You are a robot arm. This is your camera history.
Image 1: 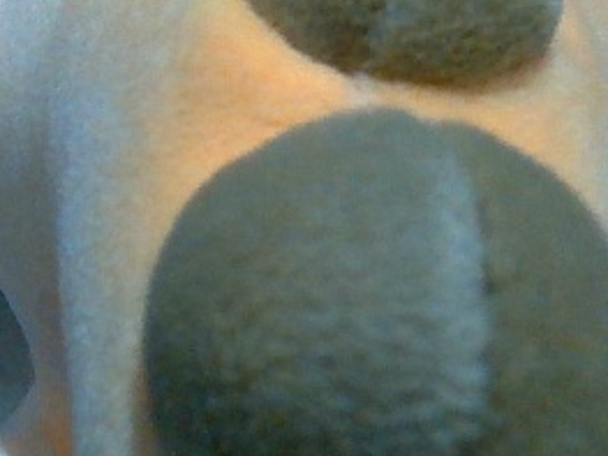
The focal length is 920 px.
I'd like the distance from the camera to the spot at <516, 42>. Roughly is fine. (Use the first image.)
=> 0.07 m
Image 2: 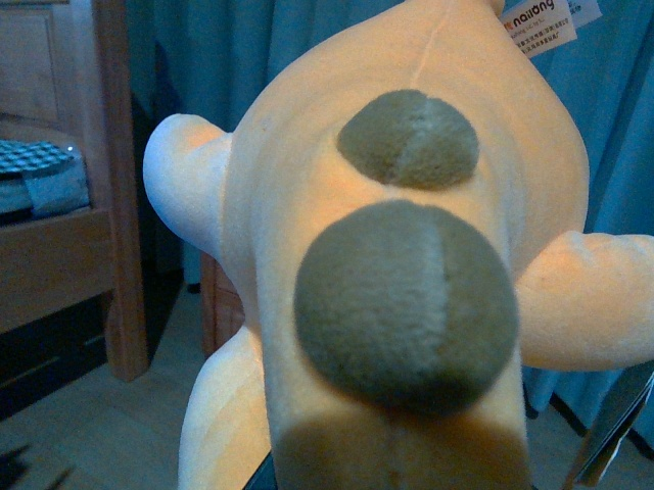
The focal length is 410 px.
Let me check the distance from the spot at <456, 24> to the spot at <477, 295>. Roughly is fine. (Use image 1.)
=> 0.02 m
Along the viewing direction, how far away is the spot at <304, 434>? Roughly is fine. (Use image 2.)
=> 0.07 m
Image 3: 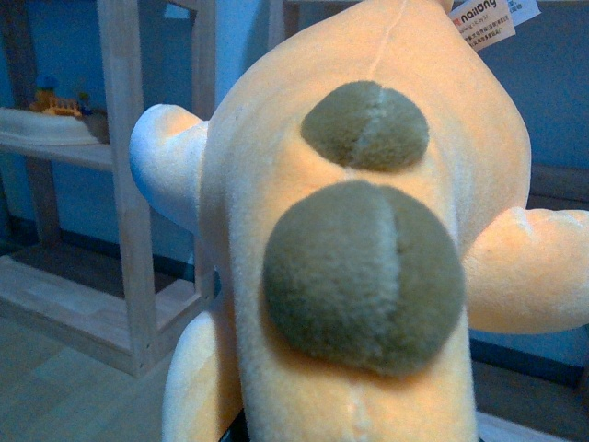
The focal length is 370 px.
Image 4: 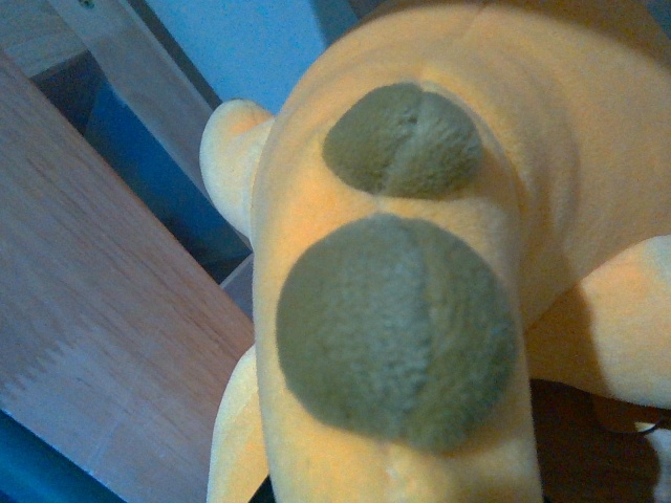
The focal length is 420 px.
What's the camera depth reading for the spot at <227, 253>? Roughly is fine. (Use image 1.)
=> 0.06 m
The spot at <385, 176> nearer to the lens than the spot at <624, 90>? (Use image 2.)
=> yep
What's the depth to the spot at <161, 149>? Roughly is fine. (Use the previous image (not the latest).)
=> 0.13 m
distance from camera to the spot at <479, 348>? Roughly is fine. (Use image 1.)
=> 0.06 m
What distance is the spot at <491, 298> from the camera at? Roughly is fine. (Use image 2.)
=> 0.07 m
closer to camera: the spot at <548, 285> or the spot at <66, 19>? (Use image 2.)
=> the spot at <548, 285>
